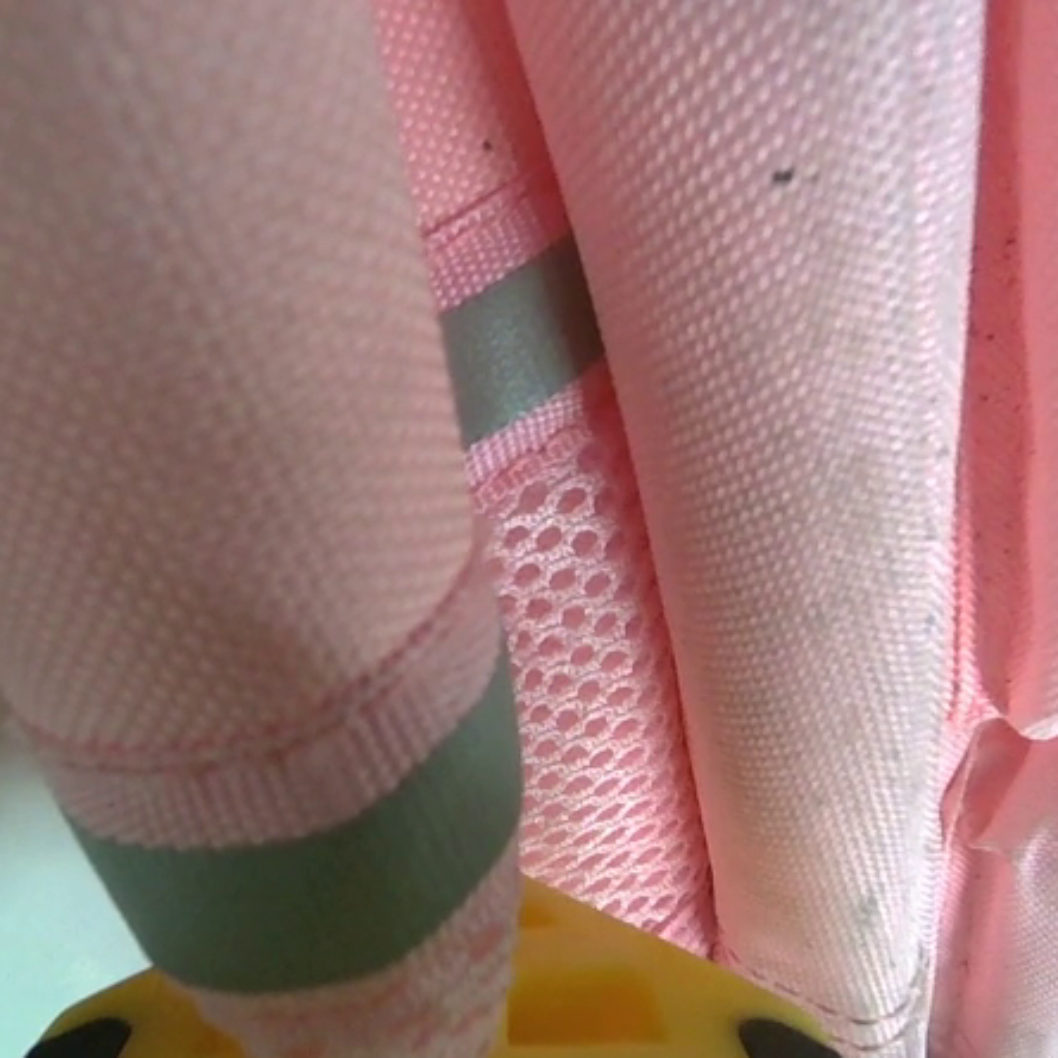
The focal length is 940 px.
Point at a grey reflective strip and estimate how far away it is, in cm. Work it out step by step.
Pixel: (524, 334)
Endpoints: (488, 291), (553, 396)
Apparent size = √((553 - 488)² + (396 - 291)²) = 123 px
True size ≈ 1.1 cm
Depth = focal length · true size / apparent size = 940 · 1.1 / 123 = 8.4 cm
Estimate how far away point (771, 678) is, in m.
0.084
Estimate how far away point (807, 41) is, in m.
0.061
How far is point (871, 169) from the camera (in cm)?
6.5
